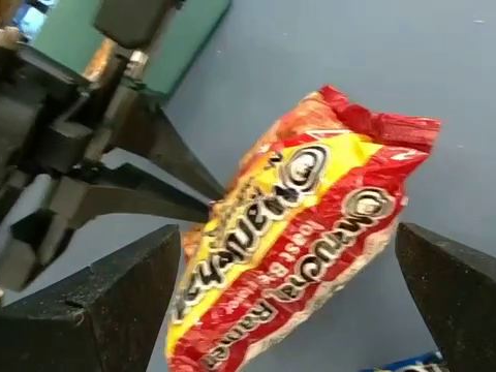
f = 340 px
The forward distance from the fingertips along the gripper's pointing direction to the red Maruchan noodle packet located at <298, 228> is 2 centimetres.
